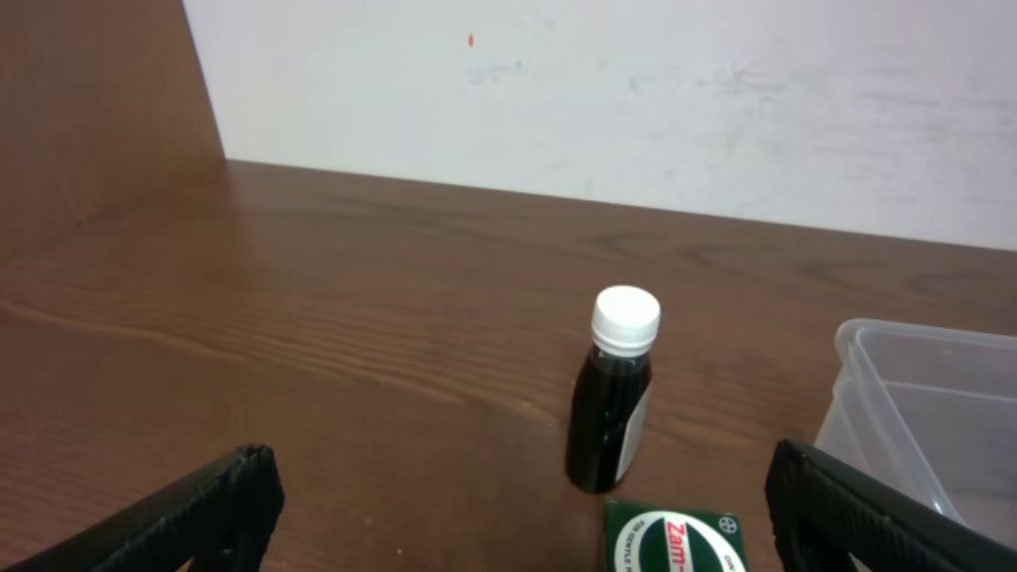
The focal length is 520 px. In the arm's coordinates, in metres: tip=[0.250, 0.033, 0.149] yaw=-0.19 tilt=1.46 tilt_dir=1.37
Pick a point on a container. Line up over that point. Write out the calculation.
Container: pixel (955, 466)
Where the gripper would land: below the image
Offset right in the image ≈ 0.249 m
Offset up in the image ≈ 0.120 m
Image right, in the arm's axes = (cos(yaw), sin(yaw)) = (cos(-0.19), sin(-0.19)) = (0.982, -0.189)
Image up, in the arm's axes = (-sin(yaw), cos(yaw)) = (0.189, 0.982)
Move = offset right × image right + offset up × image up = 0.249 × (0.982, -0.189) + 0.120 × (0.189, 0.982) = (0.267, 0.071) m
Goal = tip + move = (0.250, 0.033) + (0.267, 0.071) = (0.517, 0.104) m
Length of the move = √(0.267² + 0.071²) = 0.276 m
Lined up to begin with (within 0.02 m)? 0.276 ≥ 0.02, so no
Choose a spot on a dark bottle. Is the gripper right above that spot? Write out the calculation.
Dark bottle: pixel (615, 375)
Where the gripper would land: below the image
Offset right in the image ≈ 0.052 m
Offset up in the image ≈ 0.116 m
Image right, in the arm's axes = (cos(yaw), sin(yaw)) = (cos(-0.19), sin(-0.19)) = (0.982, -0.189)
Image up, in the arm's axes = (-sin(yaw), cos(yaw)) = (0.189, 0.982)
Move = offset right × image right + offset up × image up = 0.052 × (0.982, -0.189) + 0.116 × (0.189, 0.982) = (0.073, 0.104) m
Goal = tip + move = (0.250, 0.033) + (0.073, 0.104) = (0.323, 0.137) m
Length of the move = √(0.073² + 0.104²) = 0.127 m
Lined up (within 0.02 m)? 0.127 ≥ 0.02, so no
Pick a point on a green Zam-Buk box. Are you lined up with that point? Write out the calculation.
Green Zam-Buk box: pixel (658, 541)
Where the gripper would land: below the image
Offset right in the image ≈ 0.071 m
Offset up in the image ≈ 0.069 m
Image right, in the arm's axes = (cos(yaw), sin(yaw)) = (cos(-0.19), sin(-0.19)) = (0.982, -0.189)
Image up, in the arm's axes = (-sin(yaw), cos(yaw)) = (0.189, 0.982)
Move = offset right × image right + offset up × image up = 0.071 × (0.982, -0.189) + 0.069 × (0.189, 0.982) = (0.083, 0.054) m
Goal = tip + move = (0.250, 0.033) + (0.083, 0.054) = (0.333, 0.087) m
Length of the move = √(0.083² + 0.054²) = 0.099 m
Lined up (within 0.02 m)? 0.099 ≥ 0.02, so no
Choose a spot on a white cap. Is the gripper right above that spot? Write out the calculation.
White cap: pixel (626, 310)
Where the gripper would land: below the image
Offset right in the image ≈ 0.053 m
Offset up in the image ≈ 0.125 m
Image right, in the arm's axes = (cos(yaw), sin(yaw)) = (cos(-0.19), sin(-0.19)) = (0.982, -0.189)
Image up, in the arm's axes = (-sin(yaw), cos(yaw)) = (0.189, 0.982)
Move = offset right × image right + offset up × image up = 0.053 × (0.982, -0.189) + 0.125 × (0.189, 0.982) = (0.076, 0.113) m
Goal = tip + move = (0.250, 0.033) + (0.076, 0.113) = (0.326, 0.146) m
Length of the move = √(0.076² + 0.113²) = 0.136 m
Lined up (within 0.02 m)? 0.136 ≥ 0.02, so no
